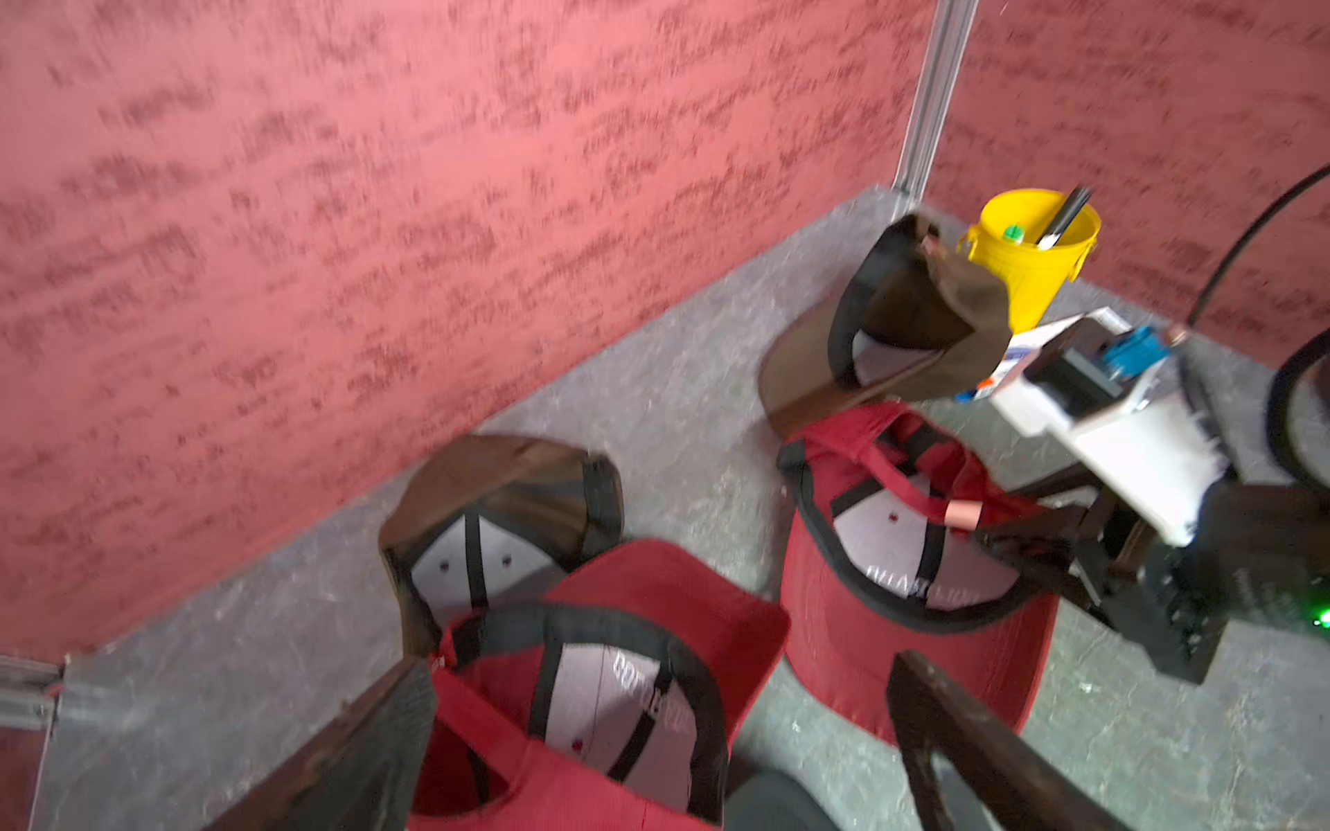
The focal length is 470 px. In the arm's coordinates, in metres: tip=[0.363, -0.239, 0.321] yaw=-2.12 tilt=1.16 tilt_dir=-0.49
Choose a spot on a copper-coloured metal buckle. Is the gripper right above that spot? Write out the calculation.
Copper-coloured metal buckle: at (961, 515)
Going straight down, the gripper lands at: (713, 762)
Offset right in the image ≈ 0.183 m
Offset up in the image ≈ 0.133 m
Image right, in the arm's axes = (cos(yaw), sin(yaw)) = (cos(-2.12), sin(-2.12)) = (-0.522, -0.853)
Image up, in the arm's axes = (-sin(yaw), cos(yaw)) = (0.853, -0.522)
Move = offset right × image right + offset up × image up = 0.183 × (-0.522, -0.853) + 0.133 × (0.853, -0.522) = (0.018, -0.226) m
Goal = tip + move = (0.363, -0.239) + (0.018, -0.226) = (0.381, -0.465) m
Length of the move = √(0.018² + (-0.226)²) = 0.227 m
Lined up (within 0.02 m)? 0.227 ≥ 0.02, so no
